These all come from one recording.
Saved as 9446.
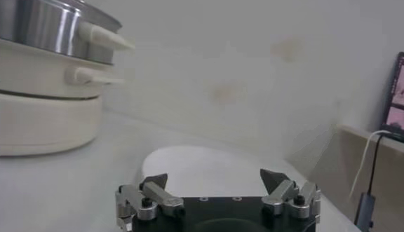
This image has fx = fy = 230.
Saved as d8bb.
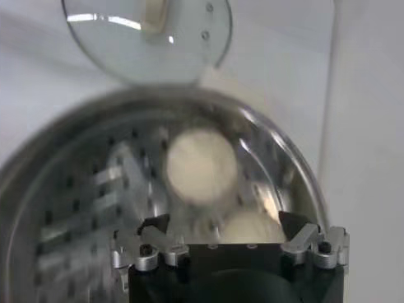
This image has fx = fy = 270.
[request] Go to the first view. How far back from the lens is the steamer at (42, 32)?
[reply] Looks like 28.0 centimeters.
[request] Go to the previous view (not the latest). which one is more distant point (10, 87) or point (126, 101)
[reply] It's point (126, 101).
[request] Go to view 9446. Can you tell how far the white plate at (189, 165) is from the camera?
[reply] It's roughly 41.7 centimeters from the lens.
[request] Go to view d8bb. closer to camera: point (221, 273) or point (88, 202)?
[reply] The closer one is point (221, 273).
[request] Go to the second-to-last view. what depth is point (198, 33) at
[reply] Its depth is about 66.8 centimeters.
